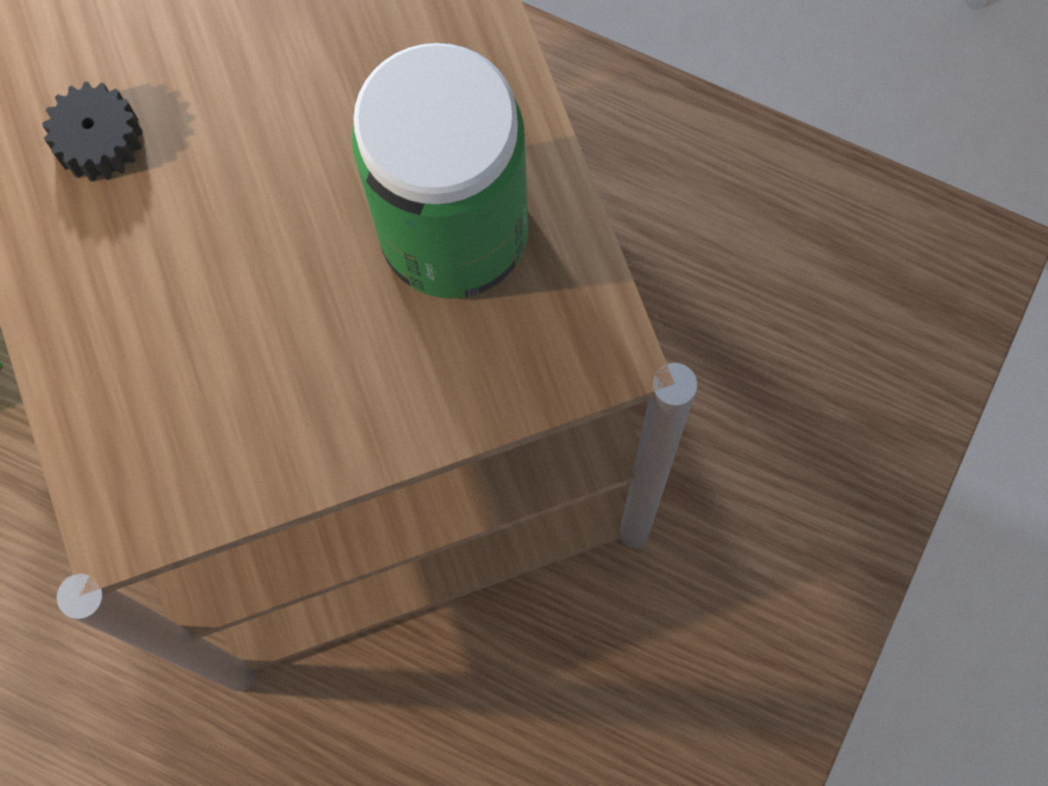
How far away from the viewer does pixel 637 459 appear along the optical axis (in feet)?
3.038

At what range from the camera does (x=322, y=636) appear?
1.143 m

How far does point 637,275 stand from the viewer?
4.007 ft

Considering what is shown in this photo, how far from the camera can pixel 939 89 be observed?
2170 mm

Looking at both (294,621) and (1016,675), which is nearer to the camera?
(294,621)

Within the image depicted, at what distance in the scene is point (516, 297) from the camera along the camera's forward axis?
793mm

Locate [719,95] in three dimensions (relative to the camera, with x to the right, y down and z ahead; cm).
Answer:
(14.9, -22.7, 125.8)

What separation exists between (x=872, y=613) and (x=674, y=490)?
0.163 meters

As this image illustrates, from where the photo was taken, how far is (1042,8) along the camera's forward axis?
2198mm

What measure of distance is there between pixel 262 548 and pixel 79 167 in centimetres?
26.3

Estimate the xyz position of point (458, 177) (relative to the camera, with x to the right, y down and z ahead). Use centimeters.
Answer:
(-2.6, -8.7, 66.5)

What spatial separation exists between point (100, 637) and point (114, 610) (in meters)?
0.396

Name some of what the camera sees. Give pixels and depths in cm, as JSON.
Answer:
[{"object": "gear", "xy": [93, 131], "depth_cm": 79.7}]

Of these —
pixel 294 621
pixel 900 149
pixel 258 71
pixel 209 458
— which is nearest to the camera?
pixel 209 458

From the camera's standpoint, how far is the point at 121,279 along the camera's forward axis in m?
0.798

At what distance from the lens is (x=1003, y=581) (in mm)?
2002

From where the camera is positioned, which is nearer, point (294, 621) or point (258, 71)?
point (258, 71)

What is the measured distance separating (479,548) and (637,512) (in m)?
0.157
